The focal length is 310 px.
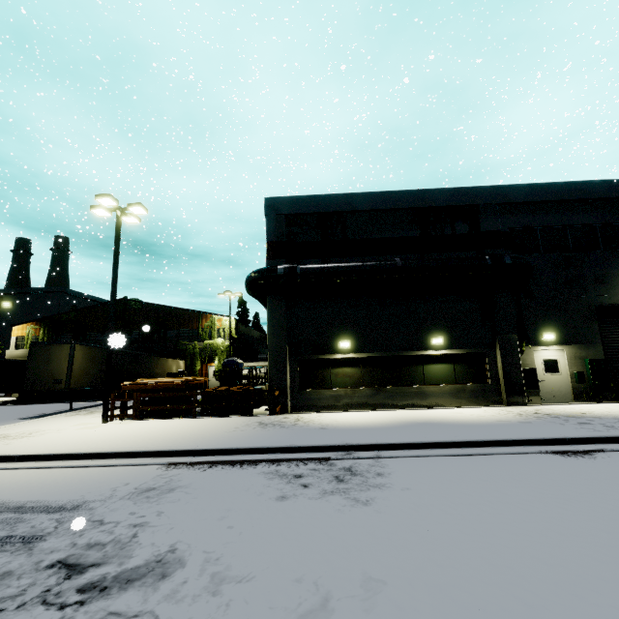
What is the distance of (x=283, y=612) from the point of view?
313cm

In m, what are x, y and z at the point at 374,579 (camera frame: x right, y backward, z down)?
(0.74, -3.53, 3.08)

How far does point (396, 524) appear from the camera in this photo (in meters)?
4.70

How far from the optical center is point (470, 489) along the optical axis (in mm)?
5852

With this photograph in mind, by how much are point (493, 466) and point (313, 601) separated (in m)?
5.63

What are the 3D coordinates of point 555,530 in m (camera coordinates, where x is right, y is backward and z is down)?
(3.50, -4.41, 3.15)

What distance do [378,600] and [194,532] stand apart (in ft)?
9.50

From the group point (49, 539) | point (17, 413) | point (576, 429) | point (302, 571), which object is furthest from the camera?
point (17, 413)

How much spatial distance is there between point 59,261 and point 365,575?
7379 cm

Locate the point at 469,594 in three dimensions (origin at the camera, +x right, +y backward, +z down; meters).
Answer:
(1.69, -3.27, 3.01)

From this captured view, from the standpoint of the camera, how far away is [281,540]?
174 inches

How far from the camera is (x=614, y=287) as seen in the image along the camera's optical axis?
1522 centimetres

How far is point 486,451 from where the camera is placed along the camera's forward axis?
26.0 feet

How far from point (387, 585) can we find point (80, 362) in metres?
20.7

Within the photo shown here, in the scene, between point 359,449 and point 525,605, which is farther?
point 359,449

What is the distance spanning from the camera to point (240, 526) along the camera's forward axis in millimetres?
4836

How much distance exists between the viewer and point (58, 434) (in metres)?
11.2

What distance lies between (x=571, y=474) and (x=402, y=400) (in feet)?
27.4

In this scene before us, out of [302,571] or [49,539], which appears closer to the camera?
[302,571]

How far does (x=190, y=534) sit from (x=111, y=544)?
3.53 feet

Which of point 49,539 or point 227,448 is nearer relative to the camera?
point 49,539

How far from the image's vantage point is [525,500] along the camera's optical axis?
5336 millimetres

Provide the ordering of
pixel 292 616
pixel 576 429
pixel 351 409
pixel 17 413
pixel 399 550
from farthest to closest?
pixel 17 413
pixel 351 409
pixel 576 429
pixel 399 550
pixel 292 616
